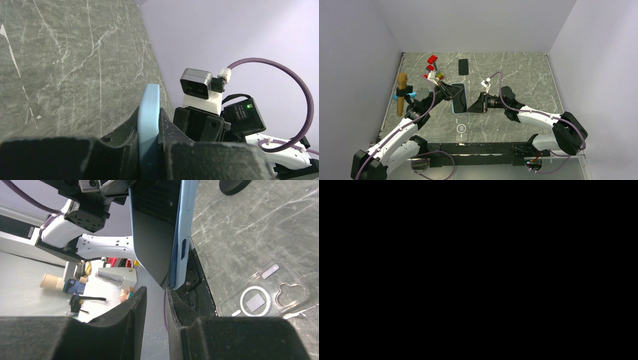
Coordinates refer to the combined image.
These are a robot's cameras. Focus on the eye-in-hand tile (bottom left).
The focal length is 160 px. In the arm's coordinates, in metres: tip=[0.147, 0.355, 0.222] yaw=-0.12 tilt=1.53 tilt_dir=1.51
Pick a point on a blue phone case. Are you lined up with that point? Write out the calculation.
Blue phone case: pixel (184, 225)
Going straight down, the gripper lands at: (282, 324)
Gap right in the image: about 0.063 m (measured in the arm's xy plane; from this camera angle, the point appears left of the landing spot)
Gap up in the image: about 0.016 m
Image right, in the arm's axes = (cos(yaw), sin(yaw)) = (cos(-0.12), sin(-0.12)) = (0.993, -0.120)
Image up, in the arm's axes = (-sin(yaw), cos(yaw)) = (0.120, 0.993)
Move = gap right * image right + gap up * image up = 0.063 * (0.993, -0.120) + 0.016 * (0.120, 0.993) = (0.064, 0.008) m
Target = tip + move = (0.147, 0.355) + (0.064, 0.008) = (0.211, 0.363) m
Length of the move = sqrt(0.064^2 + 0.008^2) = 0.064 m
Lined up (within 0.02 m)? 0.064 >= 0.02, so no
